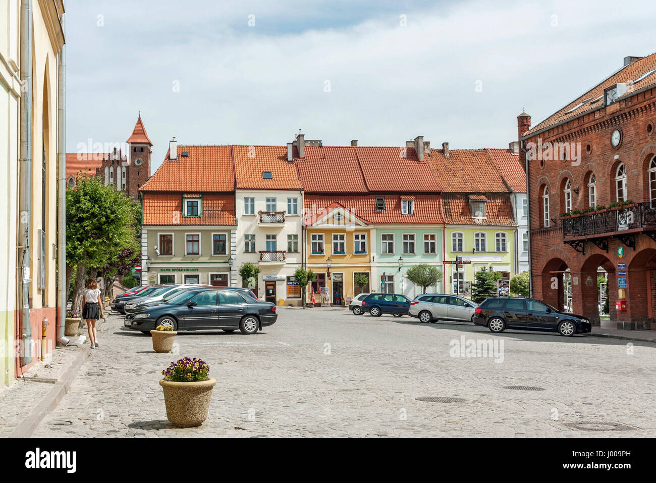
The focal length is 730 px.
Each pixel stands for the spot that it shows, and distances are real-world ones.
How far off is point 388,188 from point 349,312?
644 inches

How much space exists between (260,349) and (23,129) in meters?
9.17

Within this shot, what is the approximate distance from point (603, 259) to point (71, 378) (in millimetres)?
26123

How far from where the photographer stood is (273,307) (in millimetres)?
25938

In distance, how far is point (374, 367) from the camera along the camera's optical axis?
15953 mm

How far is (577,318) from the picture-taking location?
28.6m

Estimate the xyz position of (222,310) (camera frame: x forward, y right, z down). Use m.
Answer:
(24.94, -3.59, 2.35)

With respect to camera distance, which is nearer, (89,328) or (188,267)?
(89,328)

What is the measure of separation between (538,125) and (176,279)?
32.3m

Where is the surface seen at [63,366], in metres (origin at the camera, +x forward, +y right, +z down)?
(14.59, -5.27, 2.49)

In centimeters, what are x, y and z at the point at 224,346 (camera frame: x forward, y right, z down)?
(2055, -291, 294)

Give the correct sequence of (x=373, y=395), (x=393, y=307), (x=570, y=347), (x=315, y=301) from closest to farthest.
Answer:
(x=373, y=395), (x=570, y=347), (x=393, y=307), (x=315, y=301)

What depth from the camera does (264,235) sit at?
60.7 meters

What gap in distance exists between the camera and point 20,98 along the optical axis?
13.0 metres

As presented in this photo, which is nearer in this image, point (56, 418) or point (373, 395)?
point (56, 418)

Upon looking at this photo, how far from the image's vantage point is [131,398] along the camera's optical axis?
11250 millimetres

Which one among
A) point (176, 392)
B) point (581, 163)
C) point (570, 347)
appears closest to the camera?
point (176, 392)

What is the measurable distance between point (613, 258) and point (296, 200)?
3440cm

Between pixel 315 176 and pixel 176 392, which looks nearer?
pixel 176 392

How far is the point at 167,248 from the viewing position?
5894 centimetres

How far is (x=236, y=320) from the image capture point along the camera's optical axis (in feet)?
82.9

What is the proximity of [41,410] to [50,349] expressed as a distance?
8582 millimetres

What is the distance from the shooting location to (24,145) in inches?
509
